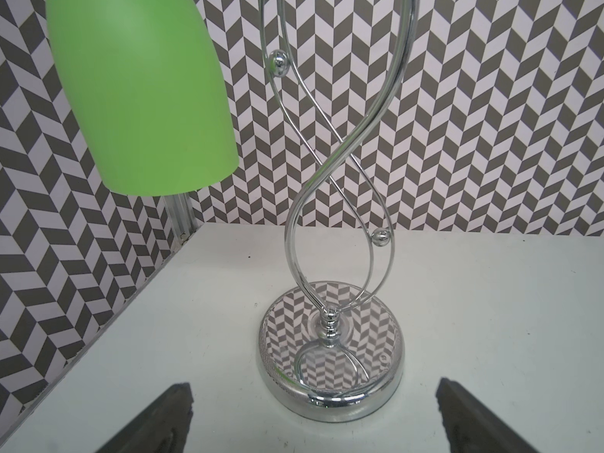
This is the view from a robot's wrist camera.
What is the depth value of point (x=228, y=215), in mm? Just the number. 512
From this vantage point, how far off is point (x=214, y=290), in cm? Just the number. 34.5
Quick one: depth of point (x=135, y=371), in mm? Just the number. 250
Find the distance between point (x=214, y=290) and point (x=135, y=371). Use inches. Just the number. 4.7
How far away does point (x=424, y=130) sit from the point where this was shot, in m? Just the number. 0.407
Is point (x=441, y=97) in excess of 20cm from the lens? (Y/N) Y
